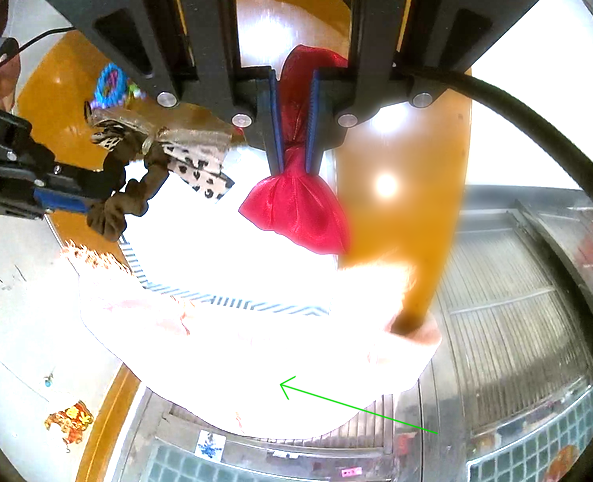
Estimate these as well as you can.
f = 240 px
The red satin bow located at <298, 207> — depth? 0.128 m
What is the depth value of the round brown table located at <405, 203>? 0.254 m
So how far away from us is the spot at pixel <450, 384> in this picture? 0.478 m
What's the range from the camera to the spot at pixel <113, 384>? 0.529 m
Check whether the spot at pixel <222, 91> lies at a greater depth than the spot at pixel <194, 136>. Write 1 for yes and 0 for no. 0
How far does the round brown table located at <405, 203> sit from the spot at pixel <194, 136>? 0.224 m
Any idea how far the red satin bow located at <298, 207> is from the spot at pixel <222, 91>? 0.075 m
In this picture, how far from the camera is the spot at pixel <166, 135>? 0.134 m
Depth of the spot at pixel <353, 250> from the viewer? 0.303 m
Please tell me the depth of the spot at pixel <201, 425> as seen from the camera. 0.492 m
